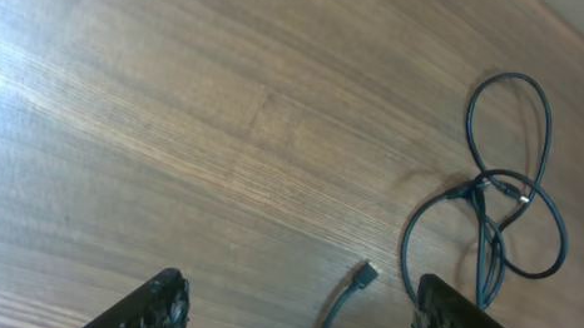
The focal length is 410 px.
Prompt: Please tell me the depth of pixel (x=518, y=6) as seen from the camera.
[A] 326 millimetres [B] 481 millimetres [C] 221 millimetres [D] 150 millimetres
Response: B

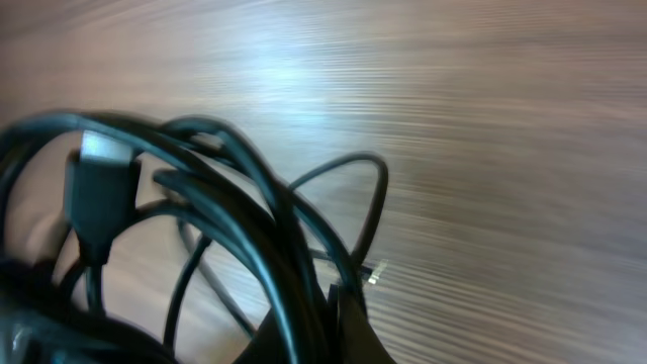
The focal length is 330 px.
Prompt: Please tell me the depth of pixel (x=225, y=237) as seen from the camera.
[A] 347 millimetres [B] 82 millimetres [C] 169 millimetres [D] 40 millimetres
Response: B

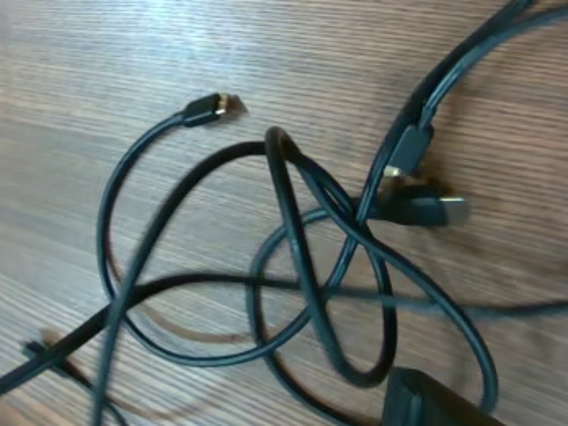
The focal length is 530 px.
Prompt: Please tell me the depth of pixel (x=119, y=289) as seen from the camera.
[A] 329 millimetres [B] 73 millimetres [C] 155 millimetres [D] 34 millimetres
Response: A

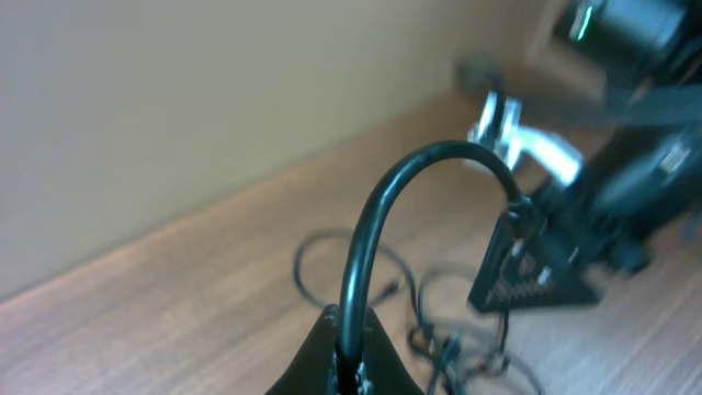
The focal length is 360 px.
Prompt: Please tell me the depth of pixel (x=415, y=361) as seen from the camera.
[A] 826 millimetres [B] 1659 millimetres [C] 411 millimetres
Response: C

